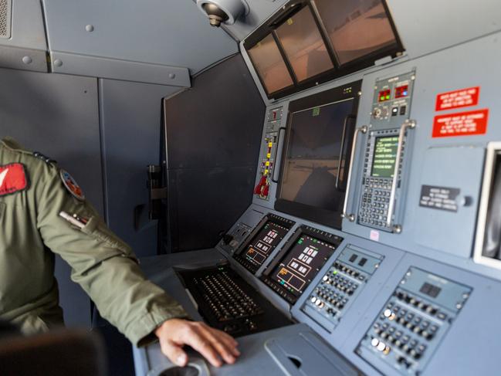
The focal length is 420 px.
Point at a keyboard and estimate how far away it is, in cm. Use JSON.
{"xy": [231, 301], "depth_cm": 117.4}
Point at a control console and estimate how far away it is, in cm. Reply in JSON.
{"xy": [386, 154], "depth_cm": 114.7}
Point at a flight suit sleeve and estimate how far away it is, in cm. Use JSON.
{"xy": [102, 263], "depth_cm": 99.2}
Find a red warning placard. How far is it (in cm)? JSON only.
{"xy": [461, 123], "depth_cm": 98.4}
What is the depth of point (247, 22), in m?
1.55
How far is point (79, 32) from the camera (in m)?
1.40
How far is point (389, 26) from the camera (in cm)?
112.9
